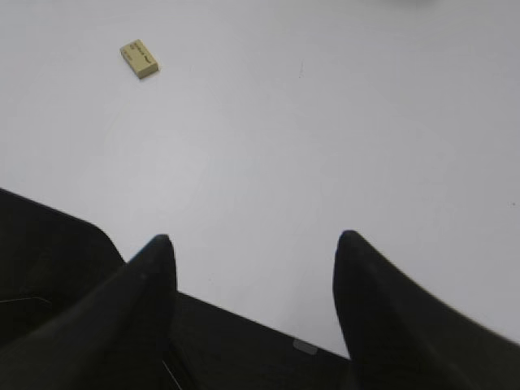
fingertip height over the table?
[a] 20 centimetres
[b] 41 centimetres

a

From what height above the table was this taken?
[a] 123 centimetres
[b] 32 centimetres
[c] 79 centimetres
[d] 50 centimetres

b

